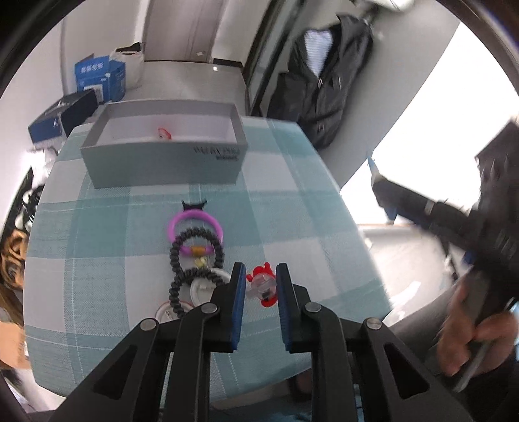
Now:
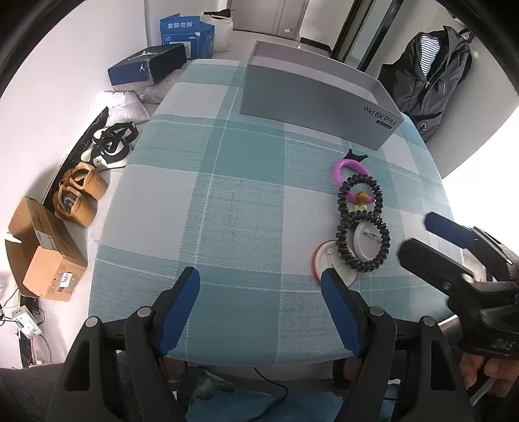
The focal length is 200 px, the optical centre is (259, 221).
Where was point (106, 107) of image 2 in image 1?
[30, 167]
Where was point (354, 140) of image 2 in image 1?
[204, 182]
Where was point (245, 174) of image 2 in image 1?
[95, 253]
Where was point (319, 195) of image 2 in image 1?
[157, 258]
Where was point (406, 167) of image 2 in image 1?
[279, 188]
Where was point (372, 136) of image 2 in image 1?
[219, 172]
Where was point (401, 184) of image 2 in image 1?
[266, 212]
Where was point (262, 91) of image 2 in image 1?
[100, 167]
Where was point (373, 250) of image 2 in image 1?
hidden
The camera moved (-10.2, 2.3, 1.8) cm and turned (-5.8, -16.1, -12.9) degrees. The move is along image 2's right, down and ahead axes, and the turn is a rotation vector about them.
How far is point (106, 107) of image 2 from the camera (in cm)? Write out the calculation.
Same point in image 1: (30, 167)
Lens distortion: too large to triangulate
Depth ≈ 60.8 cm
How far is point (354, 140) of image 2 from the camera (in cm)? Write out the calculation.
Same point in image 1: (204, 182)
Lens distortion: too large to triangulate
Depth ≈ 21.1 cm
